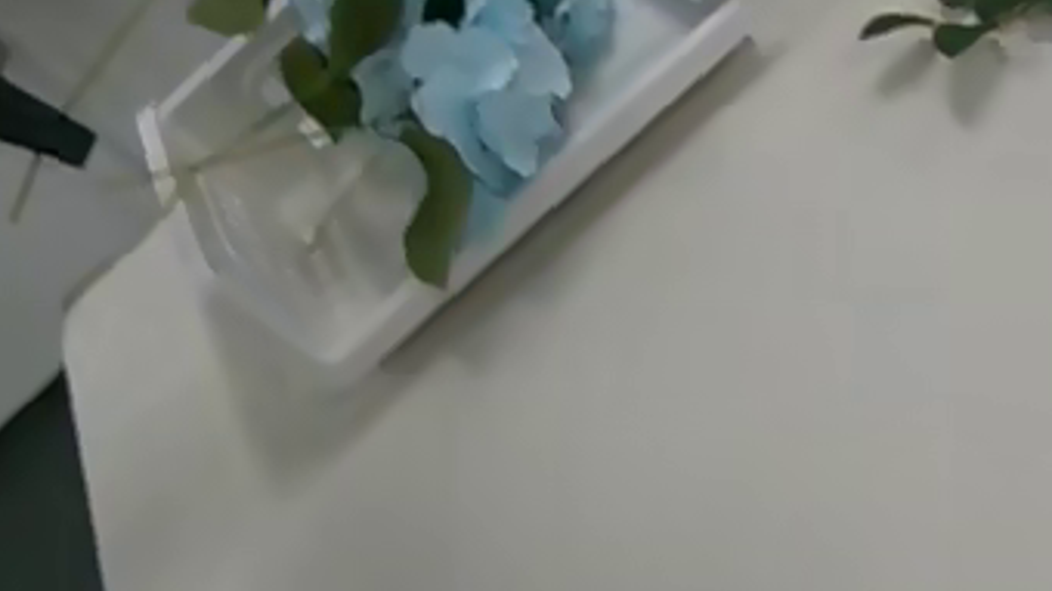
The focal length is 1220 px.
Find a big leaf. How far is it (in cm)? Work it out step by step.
Pixel: (437, 227)
Edge pixels: (435, 136), (442, 284)
Span in the image = sqrt((442 - 435)**2 + (284 - 136)**2) = 148 px
Physical span ~ 8.3 cm
Distance from the camera = focal length * physical span / span in the image = 1220 * 8.3 / 148 = 68.4 cm
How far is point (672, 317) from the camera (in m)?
0.644
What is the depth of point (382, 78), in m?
0.725
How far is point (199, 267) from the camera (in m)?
0.686
